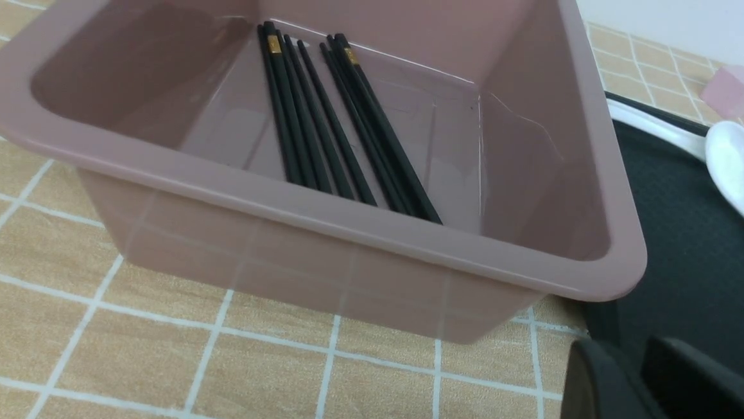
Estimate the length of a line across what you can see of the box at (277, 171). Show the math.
Actual size ≈ 20.7 cm
Edge pixels: (77, 171), (625, 171)
Apparent size = 625 − 77 = 548 px
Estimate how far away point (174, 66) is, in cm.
29.1
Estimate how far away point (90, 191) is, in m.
0.196
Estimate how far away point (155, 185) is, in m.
0.166
